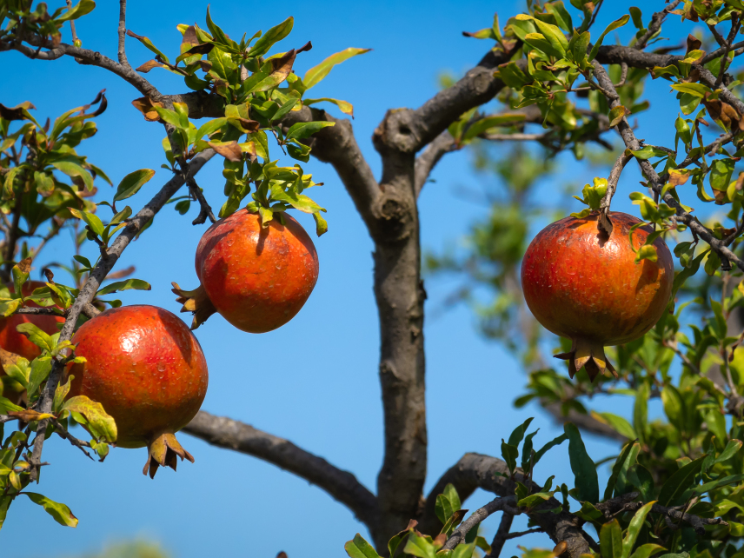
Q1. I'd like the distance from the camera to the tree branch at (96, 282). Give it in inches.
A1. 22.7 inches.

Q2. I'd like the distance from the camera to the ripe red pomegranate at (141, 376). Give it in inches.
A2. 22.6 inches.

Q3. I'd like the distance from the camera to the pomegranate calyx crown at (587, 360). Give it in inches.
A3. 24.5 inches.

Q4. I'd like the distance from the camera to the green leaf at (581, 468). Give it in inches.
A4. 27.0 inches.

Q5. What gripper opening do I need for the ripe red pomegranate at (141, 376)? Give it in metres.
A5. 0.078 metres.

